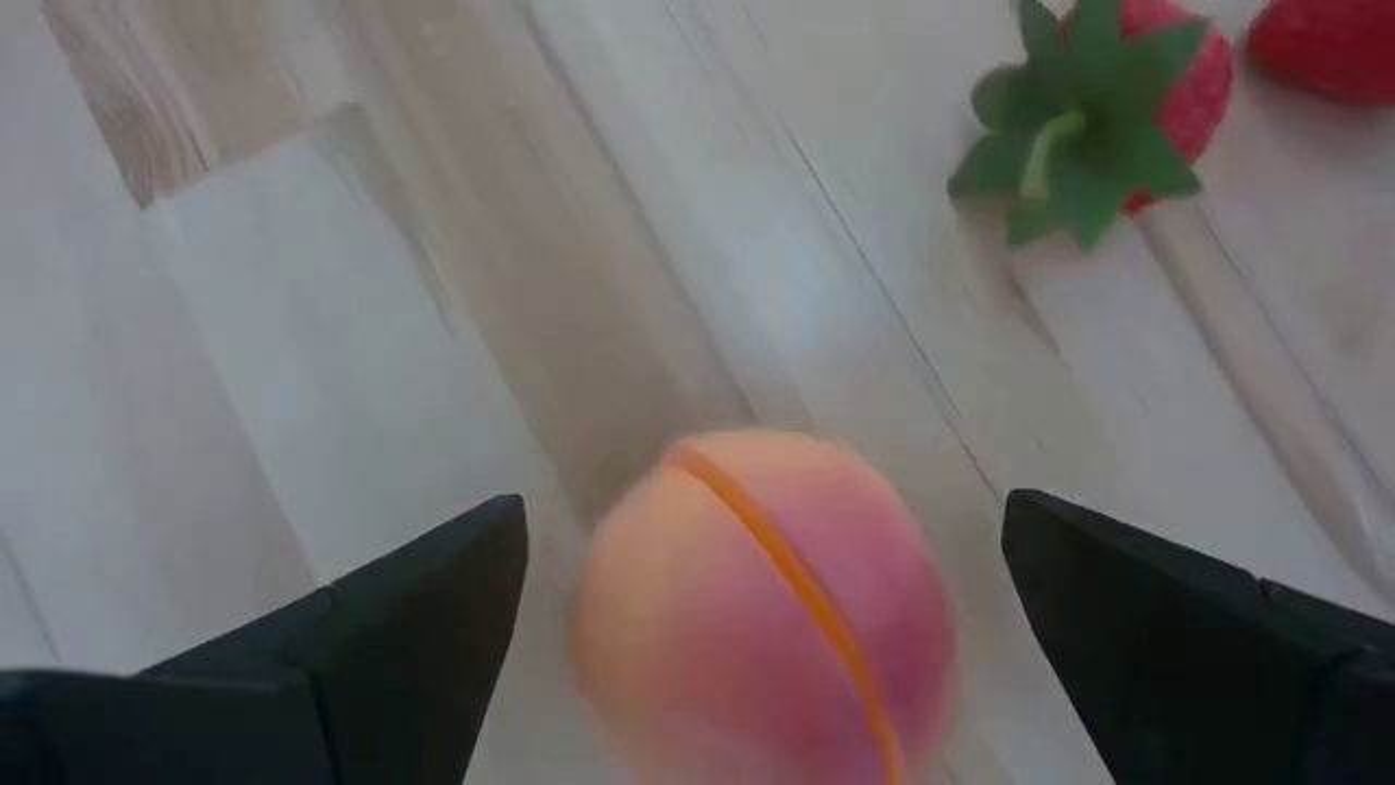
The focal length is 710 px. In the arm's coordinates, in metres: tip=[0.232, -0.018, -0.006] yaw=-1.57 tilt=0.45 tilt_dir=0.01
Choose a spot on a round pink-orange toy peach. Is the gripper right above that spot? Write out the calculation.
Round pink-orange toy peach: at (763, 611)
Going straight down, the gripper lands at: (768, 518)
Gap right in the image ≈ -0.002 m
Gap up in the image ≈ -0.011 m
Image right, in the arm's axes = (cos(yaw), sin(yaw)) = (cos(-1.57), sin(-1.57)) = (0.001, -1.000)
Image up, in the arm's axes = (-sin(yaw), cos(yaw)) = (1.000, 0.001)
Move = gap right · image right + gap up · image up = -0.002 · (0.001, -1.000) + (-0.011) · (1.000, 0.001) = (-0.011, 0.002) m
Target = tip + move = (0.232, -0.018) + (-0.011, 0.002) = (0.221, -0.016) m
Distance to move = √((-0.011)² + 0.002²) = 0.011 m
Lined up (within 0.02 m)? 0.011 < 0.02, so yes
